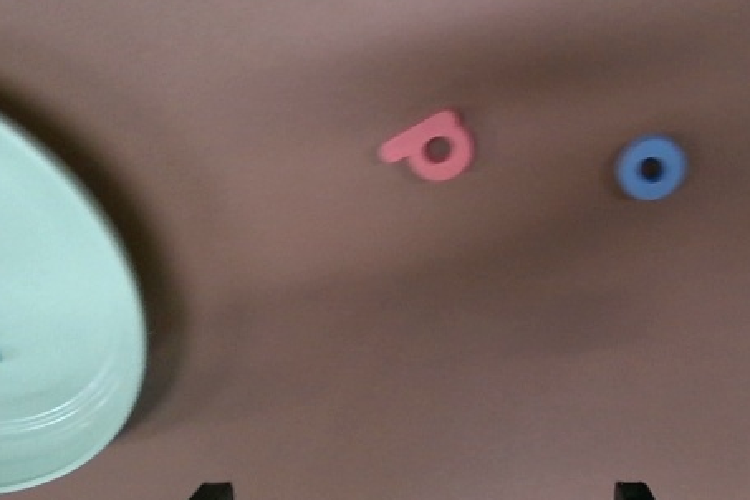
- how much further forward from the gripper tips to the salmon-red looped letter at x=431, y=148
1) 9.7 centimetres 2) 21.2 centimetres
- 1
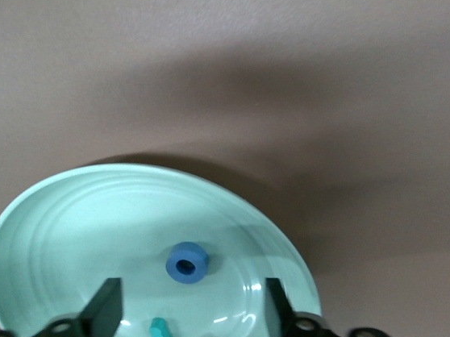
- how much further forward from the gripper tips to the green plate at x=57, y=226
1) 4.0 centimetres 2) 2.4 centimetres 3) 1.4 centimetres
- 2
